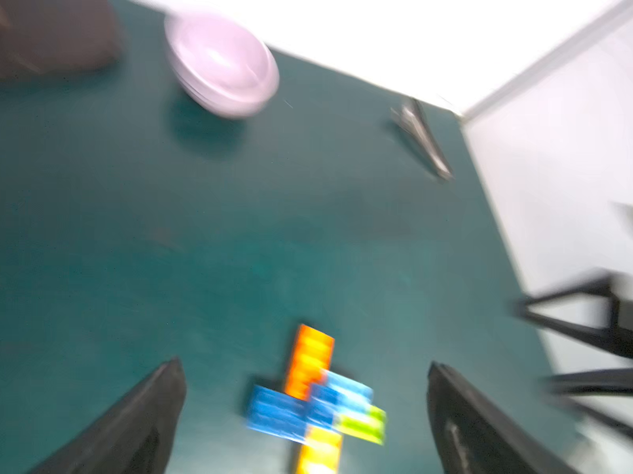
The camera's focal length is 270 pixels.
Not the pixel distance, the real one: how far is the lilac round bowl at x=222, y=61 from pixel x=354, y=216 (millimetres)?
269 mm

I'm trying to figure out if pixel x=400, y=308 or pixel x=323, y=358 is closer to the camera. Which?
Pixel x=323, y=358

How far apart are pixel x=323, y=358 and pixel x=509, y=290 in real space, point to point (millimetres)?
491 mm

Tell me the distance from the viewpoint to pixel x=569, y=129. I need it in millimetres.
619 mm

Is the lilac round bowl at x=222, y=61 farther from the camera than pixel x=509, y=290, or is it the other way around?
Pixel x=509, y=290

